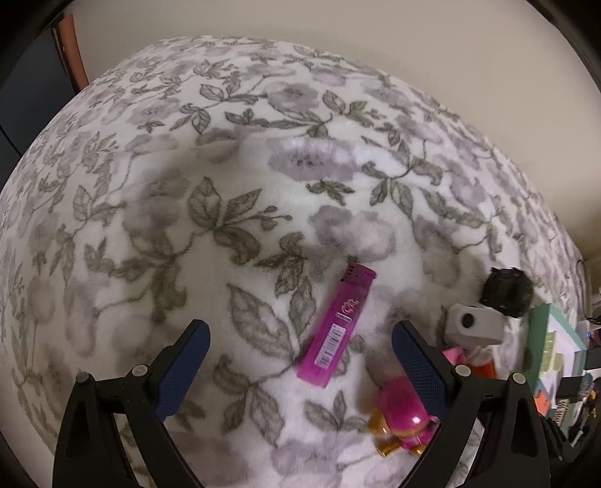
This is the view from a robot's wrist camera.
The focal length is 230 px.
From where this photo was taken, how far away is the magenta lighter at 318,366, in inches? about 4.8 in
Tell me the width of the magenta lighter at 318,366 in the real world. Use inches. about 0.8 in
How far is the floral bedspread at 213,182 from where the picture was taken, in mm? about 165 mm
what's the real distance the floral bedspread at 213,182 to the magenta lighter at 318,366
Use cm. about 15.1 cm
